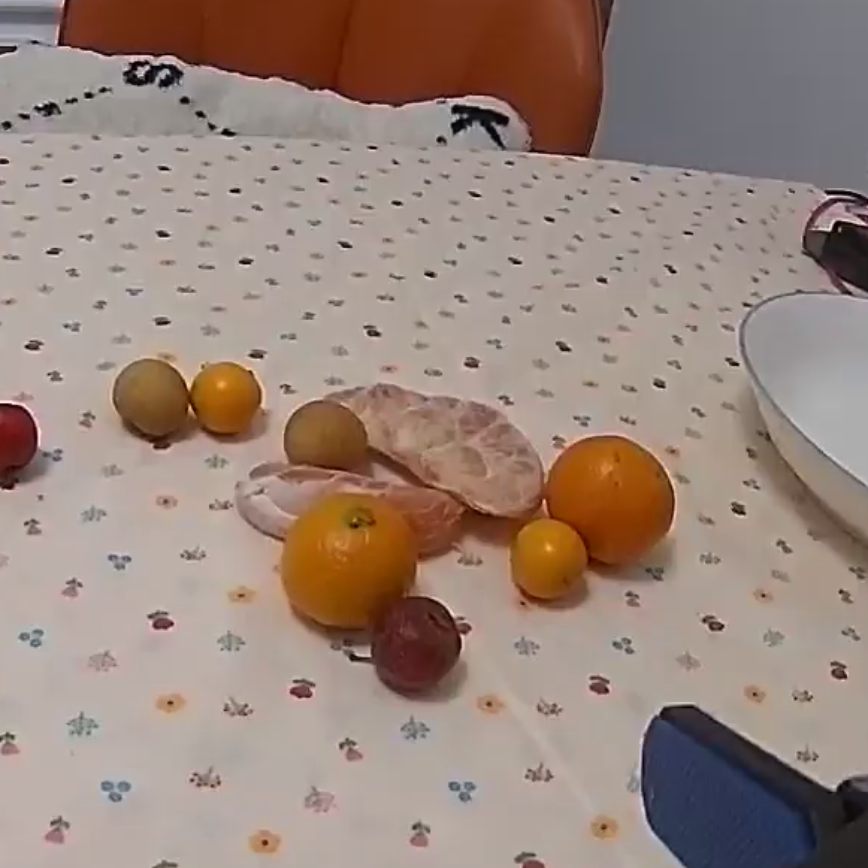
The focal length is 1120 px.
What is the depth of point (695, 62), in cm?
162.7
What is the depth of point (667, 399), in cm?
45.7
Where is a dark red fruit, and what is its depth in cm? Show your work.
Location: (413, 643)
Endpoints: (416, 596), (416, 693)
Apparent size = 693 - 596 = 97 px
Actual size ≈ 2.7 cm
Distance = focal length * actual size / apparent size = 1120 * 2.7 / 97 = 31.2 cm
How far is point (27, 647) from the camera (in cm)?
30.0
